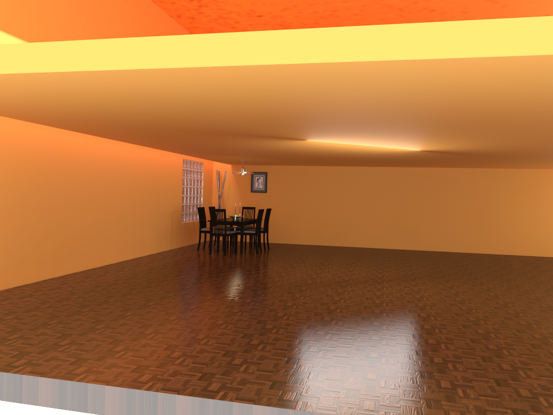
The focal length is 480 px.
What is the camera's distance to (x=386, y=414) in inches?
93.0

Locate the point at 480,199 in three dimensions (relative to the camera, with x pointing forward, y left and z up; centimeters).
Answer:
(964, -412, 16)

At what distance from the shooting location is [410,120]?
398cm

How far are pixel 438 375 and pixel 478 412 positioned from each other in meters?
0.48

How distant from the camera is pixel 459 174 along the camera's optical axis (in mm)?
9724

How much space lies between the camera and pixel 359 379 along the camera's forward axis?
111 inches

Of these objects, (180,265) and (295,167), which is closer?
(180,265)

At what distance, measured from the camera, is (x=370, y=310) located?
179 inches

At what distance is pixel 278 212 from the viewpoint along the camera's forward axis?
416 inches

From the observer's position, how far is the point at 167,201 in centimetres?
866

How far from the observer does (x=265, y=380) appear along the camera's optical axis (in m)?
2.75

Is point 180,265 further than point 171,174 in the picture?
No

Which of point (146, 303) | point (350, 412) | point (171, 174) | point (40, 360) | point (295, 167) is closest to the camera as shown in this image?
point (350, 412)

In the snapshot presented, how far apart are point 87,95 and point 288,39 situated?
1.66m

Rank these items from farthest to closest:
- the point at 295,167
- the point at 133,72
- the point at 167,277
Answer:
the point at 295,167 → the point at 167,277 → the point at 133,72

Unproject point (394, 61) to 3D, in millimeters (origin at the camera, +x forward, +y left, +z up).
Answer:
(2273, -560, 691)

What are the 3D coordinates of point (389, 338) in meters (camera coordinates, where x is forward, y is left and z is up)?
(3.64, -0.86, -1.00)

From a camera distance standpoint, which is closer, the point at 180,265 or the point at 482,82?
the point at 482,82

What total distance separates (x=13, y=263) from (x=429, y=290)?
4.64 meters

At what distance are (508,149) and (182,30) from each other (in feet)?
20.2

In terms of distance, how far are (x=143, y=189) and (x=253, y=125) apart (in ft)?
12.8

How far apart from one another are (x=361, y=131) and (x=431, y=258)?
4.74m

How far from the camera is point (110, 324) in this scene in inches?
150
